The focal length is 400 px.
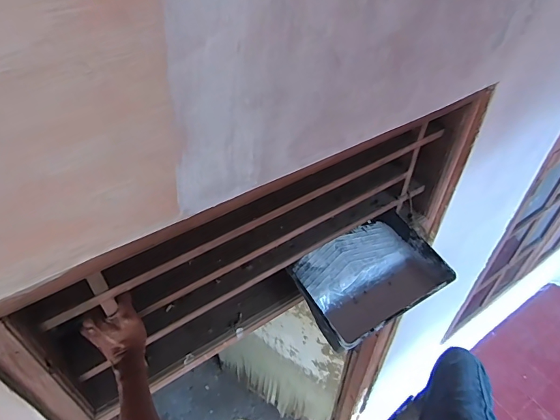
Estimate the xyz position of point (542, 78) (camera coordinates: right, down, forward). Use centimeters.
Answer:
(66.5, -33.4, 102.2)

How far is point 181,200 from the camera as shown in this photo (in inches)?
16.62

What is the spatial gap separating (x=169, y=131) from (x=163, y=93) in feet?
0.122

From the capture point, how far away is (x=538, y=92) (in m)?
1.057

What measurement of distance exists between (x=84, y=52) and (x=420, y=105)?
1.484ft

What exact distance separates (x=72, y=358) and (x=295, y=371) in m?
1.495

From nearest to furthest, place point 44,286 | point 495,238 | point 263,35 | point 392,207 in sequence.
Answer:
point 263,35 < point 44,286 < point 392,207 < point 495,238

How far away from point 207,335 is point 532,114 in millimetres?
1038

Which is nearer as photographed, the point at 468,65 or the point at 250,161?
the point at 250,161

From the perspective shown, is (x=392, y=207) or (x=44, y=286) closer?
(x=44, y=286)

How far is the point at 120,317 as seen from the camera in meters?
0.524

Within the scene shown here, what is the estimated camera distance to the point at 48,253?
0.367 meters

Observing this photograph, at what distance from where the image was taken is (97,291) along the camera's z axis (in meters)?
0.491

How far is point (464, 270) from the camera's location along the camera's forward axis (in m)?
1.658

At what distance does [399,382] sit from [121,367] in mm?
1834

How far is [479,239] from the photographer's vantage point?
4.987ft

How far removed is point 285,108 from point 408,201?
1.695 feet

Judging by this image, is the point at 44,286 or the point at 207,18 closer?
the point at 207,18

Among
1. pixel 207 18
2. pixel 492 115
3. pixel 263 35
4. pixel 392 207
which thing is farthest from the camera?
pixel 492 115

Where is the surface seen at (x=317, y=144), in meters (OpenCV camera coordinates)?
(0.047, -0.082, 0.502)

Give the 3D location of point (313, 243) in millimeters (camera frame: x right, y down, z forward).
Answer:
(61, 62, 738)

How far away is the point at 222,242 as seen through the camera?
1.915 feet

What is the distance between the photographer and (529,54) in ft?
3.303
